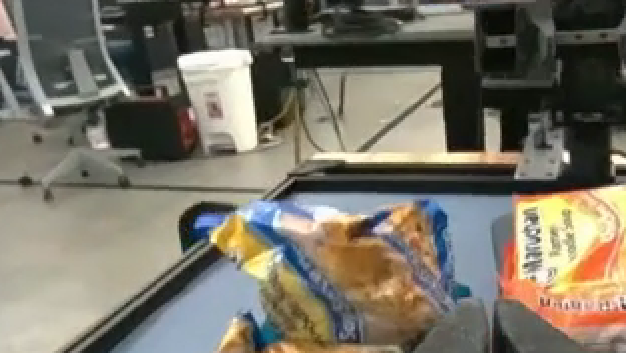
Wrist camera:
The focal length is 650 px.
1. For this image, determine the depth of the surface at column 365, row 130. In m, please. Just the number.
4.12
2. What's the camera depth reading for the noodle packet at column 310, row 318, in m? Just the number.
0.36
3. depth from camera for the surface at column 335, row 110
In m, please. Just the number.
4.60
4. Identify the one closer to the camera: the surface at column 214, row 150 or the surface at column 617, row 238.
surface at column 617, row 238
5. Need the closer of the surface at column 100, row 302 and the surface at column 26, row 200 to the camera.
surface at column 100, row 302
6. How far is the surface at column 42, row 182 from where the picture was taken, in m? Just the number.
3.98
